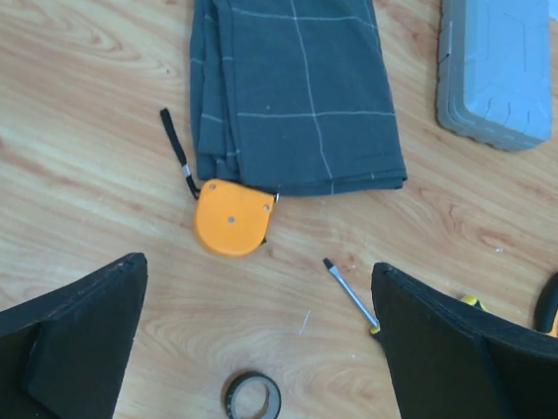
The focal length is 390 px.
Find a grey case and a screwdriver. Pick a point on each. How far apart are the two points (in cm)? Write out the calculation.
Grey case: at (494, 98), depth ≈ 38.0 cm
Screwdriver: at (333, 269), depth ≈ 34.0 cm
Difference across the image ≈ 23.5 cm
Depth difference = 38.0 - 34.0 = 4.0 cm
Distance = √(difference across the image² + depth difference²) = √(23.5² + 4.0²) = 23.8 cm
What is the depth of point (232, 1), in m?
0.338
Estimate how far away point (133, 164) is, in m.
0.308
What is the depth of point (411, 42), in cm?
42.7
